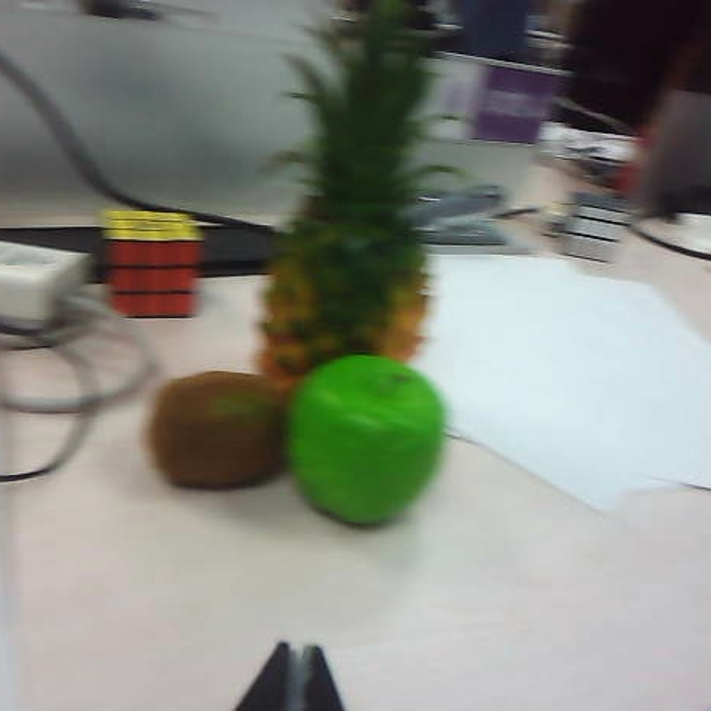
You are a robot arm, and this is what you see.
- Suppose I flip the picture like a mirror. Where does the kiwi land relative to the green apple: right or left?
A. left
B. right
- B
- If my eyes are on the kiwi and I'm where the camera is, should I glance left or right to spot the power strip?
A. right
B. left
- B
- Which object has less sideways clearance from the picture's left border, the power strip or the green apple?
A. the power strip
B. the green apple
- A
